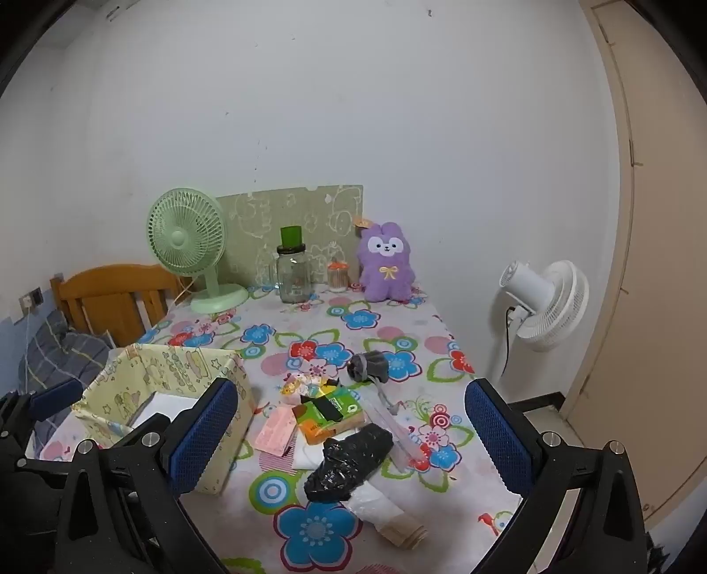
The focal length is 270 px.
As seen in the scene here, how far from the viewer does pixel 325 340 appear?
0.514 metres

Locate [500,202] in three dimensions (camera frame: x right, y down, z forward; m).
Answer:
(0.465, -0.313, 0.712)

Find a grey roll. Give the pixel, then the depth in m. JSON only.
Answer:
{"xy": [368, 367], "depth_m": 0.385}

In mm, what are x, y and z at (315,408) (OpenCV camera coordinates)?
(-41, 122, 297)

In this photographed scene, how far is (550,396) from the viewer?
3.565 feet

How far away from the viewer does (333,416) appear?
280mm

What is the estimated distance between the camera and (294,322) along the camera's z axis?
58.2 centimetres

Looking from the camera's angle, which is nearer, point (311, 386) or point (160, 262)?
point (311, 386)

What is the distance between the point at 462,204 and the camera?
72.0cm

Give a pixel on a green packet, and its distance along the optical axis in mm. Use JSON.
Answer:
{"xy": [329, 415], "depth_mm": 283}

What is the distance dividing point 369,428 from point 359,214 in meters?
0.605

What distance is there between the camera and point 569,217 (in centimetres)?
72.0

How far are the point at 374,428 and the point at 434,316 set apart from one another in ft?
1.238

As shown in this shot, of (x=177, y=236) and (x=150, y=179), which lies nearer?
(x=177, y=236)

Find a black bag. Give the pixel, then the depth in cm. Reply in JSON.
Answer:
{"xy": [349, 459], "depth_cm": 22.4}

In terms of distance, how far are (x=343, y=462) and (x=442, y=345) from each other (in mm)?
317

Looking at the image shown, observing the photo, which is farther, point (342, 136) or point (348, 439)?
point (342, 136)

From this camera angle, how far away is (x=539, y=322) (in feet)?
2.054

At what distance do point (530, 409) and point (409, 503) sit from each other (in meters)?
1.300

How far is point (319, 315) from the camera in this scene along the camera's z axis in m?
0.608

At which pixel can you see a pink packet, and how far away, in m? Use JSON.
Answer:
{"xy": [276, 428], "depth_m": 0.302}
